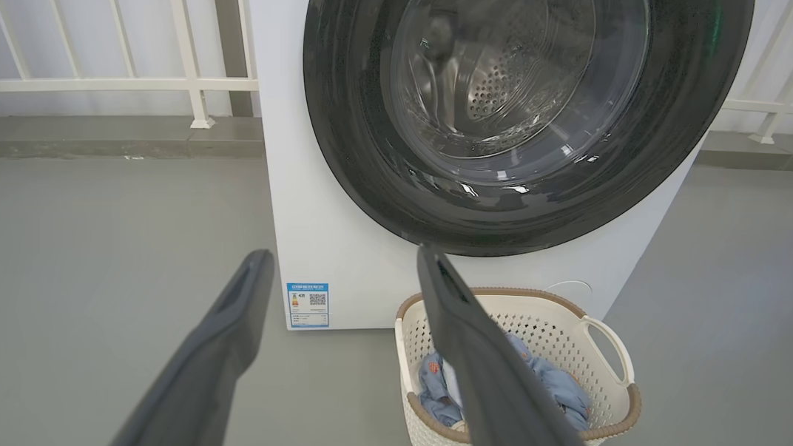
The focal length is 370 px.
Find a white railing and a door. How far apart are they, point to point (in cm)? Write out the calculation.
White railing: at (69, 83), depth: about 114.8 cm
Door: at (364, 157), depth: about 42.6 cm
Offset in the image plane: about 97.0 cm
Depth offset = 114.8 - 42.6 = 72.2 cm
Straight-line distance = sqrt(offset in the image plane^2 + depth offset^2) = sqrt(97.0^2 + 72.2^2) = 120.9 cm
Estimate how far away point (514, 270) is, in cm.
56.4
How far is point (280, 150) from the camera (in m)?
0.438
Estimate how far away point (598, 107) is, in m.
0.454
